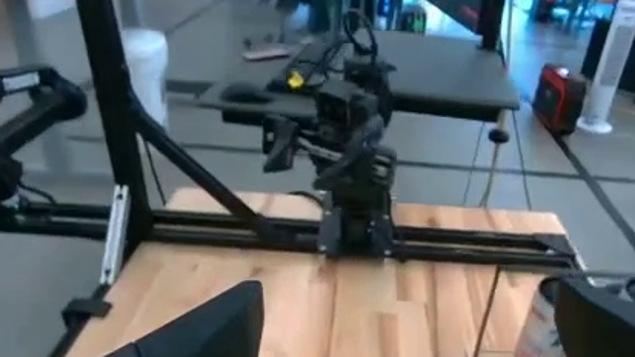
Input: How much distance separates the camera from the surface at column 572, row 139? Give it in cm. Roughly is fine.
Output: The surface at column 572, row 139 sits about 354 centimeters away.
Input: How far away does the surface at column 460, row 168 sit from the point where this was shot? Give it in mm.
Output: Estimated at 3084 millimeters.
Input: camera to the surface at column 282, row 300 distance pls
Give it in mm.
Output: It's about 747 millimeters away.
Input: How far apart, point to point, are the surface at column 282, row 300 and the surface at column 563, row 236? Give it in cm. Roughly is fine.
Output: Somewhere around 53 centimeters.
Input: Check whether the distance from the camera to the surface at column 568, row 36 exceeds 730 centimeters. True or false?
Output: False
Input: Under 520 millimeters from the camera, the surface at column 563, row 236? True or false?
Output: False
